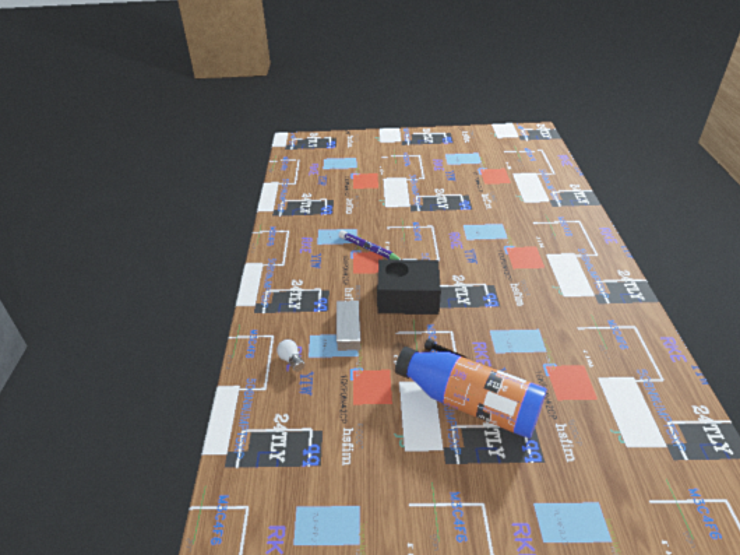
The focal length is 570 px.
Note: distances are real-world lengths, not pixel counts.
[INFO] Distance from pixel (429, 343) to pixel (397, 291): 7.0 cm
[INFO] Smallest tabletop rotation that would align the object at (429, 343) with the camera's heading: 57 degrees
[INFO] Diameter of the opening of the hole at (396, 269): 2.8 cm
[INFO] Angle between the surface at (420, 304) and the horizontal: 90 degrees
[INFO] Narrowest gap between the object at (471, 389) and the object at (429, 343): 2.2 cm
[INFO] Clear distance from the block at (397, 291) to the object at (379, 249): 3.7 cm
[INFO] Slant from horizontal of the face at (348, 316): 0 degrees
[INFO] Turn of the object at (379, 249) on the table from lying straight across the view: 37 degrees
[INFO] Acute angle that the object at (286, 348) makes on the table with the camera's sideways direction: 57 degrees
